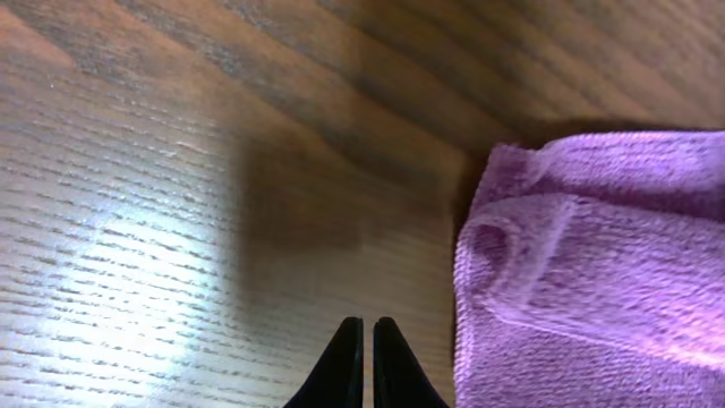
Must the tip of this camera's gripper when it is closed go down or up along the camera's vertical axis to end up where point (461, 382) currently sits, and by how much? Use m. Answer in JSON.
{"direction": "down", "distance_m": 0.030}

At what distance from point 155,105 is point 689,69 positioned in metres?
0.19

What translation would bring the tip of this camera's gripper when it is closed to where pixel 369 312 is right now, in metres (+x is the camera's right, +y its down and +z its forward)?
(0.002, 0.003, 0.029)

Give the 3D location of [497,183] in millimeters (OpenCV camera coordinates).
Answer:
(43, -7, 121)

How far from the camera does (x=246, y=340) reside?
0.12m

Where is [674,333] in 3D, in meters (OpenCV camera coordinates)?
(0.111, 0.046, 0.131)

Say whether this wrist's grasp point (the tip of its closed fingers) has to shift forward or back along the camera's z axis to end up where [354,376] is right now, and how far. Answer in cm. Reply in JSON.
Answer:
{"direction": "back", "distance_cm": 2.4}

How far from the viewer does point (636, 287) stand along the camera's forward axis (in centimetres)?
12.4

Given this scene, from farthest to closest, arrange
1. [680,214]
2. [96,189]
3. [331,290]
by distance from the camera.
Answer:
[680,214], [331,290], [96,189]

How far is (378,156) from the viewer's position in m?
0.12

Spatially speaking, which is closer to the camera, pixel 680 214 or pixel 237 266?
pixel 237 266

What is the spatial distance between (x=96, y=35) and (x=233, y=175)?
4.7 centimetres

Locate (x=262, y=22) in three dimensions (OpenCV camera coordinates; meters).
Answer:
(-0.028, -0.050, 0.099)

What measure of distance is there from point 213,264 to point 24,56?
68mm

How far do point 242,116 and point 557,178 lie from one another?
0.10 m

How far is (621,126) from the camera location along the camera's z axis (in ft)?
0.45

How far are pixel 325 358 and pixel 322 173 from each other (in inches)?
2.24

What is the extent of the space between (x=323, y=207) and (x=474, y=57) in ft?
0.22

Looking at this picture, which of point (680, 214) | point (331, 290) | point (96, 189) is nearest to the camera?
point (96, 189)

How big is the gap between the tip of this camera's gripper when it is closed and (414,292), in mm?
37

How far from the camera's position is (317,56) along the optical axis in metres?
0.10

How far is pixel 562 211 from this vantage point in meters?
0.12

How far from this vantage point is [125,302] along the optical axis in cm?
10.4

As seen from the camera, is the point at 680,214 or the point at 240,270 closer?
the point at 240,270

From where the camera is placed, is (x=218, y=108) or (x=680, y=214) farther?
(x=680, y=214)

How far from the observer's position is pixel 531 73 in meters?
0.12

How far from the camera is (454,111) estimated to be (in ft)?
0.39
